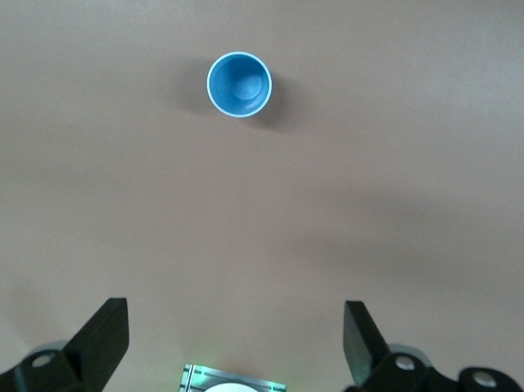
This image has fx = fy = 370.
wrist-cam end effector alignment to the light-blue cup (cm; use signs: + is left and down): +2, -15
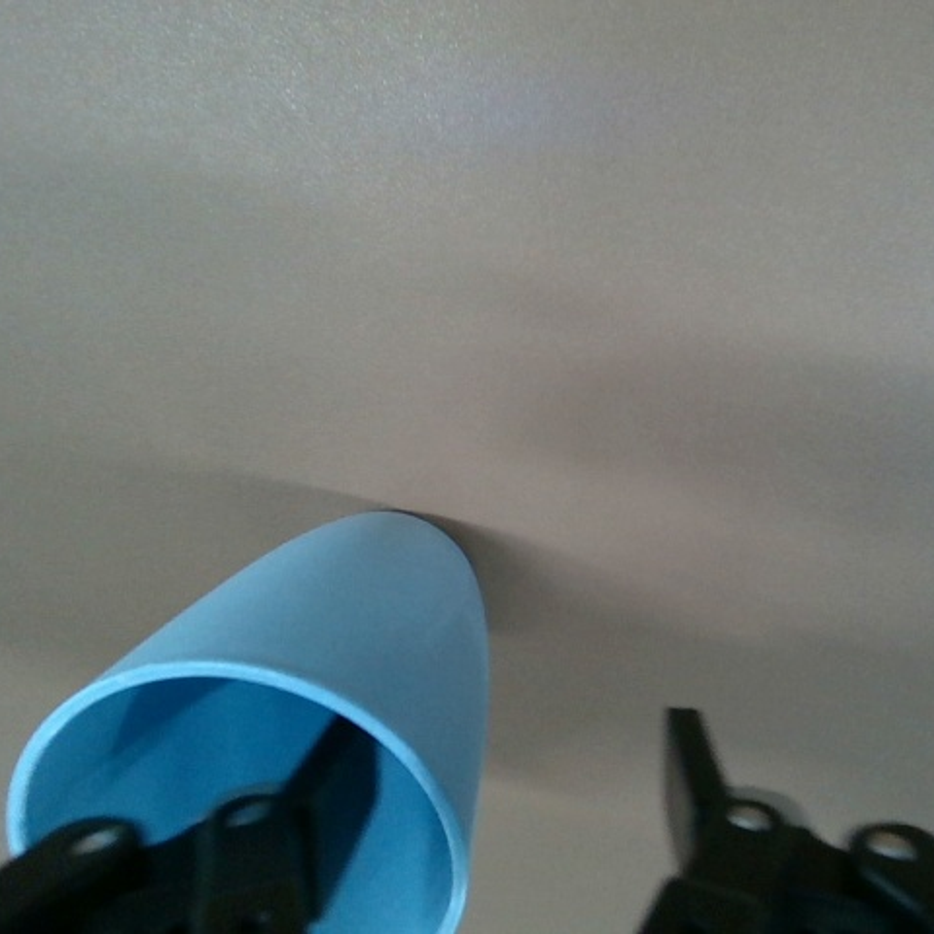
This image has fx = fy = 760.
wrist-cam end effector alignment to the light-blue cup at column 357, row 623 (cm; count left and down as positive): +3, -3
